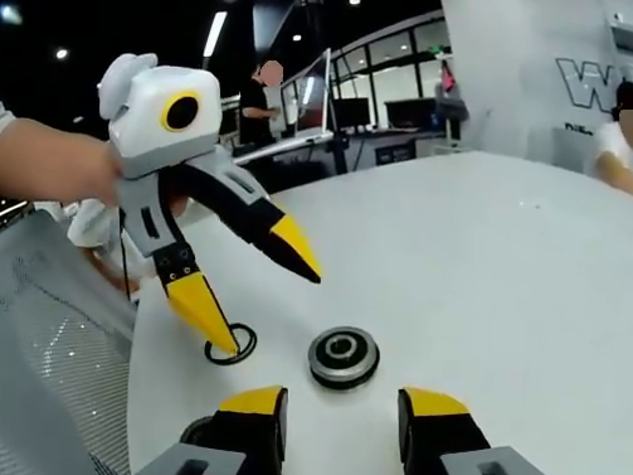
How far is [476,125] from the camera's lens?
67.10 inches

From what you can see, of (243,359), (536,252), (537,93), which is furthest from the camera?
(537,93)

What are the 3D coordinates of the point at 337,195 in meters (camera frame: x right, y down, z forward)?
(0.039, -0.077, 0.490)

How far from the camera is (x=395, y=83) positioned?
2.981m

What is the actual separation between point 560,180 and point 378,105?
3465 mm

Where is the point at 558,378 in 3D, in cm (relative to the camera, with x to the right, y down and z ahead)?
(14.4, 8.3, 9.2)

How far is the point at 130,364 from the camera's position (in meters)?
0.177

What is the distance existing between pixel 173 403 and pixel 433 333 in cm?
19.0

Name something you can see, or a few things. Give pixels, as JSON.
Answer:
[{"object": "loose black rubber ring", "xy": [252, 339]}]

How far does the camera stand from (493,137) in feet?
5.206

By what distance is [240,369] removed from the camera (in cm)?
16.3

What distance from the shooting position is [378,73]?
3170mm

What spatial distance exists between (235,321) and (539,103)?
203.8 centimetres

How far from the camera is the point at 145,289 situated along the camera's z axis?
300 mm

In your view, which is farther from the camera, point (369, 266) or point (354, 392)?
point (369, 266)

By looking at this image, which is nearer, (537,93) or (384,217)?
(384,217)

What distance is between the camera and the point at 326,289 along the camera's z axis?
0.759 ft

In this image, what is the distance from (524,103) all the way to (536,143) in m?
0.295
